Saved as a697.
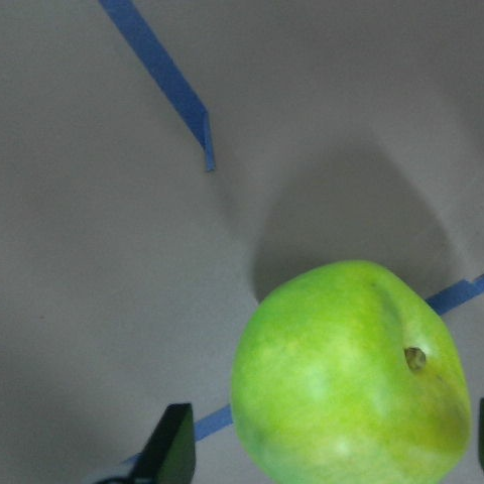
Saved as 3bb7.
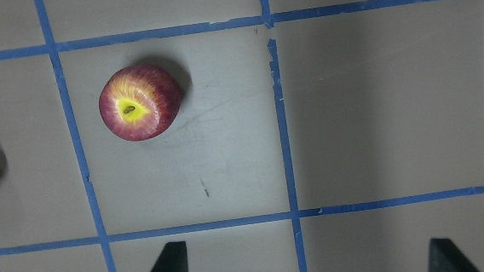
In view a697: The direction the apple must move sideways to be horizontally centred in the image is left.
